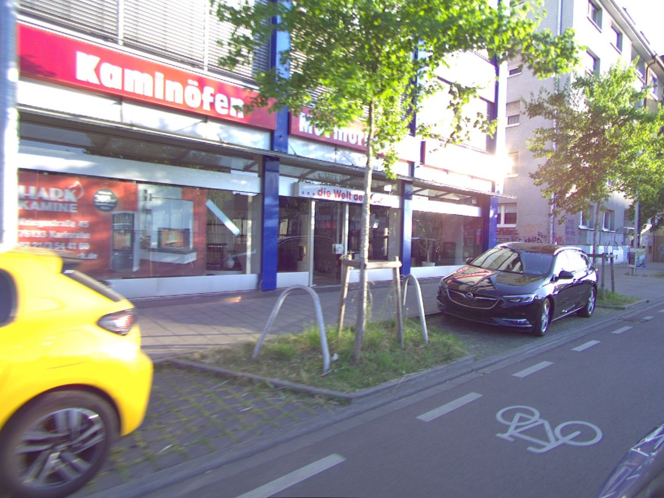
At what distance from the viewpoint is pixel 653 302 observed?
1158 centimetres

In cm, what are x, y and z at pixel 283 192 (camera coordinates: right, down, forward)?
(-117, -130, 986)

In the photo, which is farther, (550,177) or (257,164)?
(550,177)

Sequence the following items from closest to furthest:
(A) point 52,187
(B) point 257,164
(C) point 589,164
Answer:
(A) point 52,187
(B) point 257,164
(C) point 589,164

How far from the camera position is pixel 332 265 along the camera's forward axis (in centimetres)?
1519

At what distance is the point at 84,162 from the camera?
695 cm

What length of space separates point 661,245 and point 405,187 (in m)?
33.5

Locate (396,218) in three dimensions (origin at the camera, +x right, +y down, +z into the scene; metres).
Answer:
(2.04, -0.93, 13.13)

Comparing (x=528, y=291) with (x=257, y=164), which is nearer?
(x=528, y=291)

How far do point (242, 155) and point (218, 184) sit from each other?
135cm

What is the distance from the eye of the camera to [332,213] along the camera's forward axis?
1511cm

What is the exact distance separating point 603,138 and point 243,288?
10799mm

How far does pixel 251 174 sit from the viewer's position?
9.24 metres

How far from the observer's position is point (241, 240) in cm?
1097

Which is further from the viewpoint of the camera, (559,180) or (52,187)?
(559,180)

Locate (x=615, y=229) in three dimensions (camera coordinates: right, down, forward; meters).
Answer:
(17.90, -1.19, 26.97)

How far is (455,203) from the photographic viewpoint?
48.9 feet

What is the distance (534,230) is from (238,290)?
18959mm

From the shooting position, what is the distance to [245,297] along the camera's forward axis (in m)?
8.31

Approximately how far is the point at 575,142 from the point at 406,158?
14.7ft

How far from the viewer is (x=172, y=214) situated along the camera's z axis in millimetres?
8142

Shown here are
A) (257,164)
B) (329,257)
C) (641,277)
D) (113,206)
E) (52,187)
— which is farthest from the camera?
(641,277)

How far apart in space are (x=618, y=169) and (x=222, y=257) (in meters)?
10.1
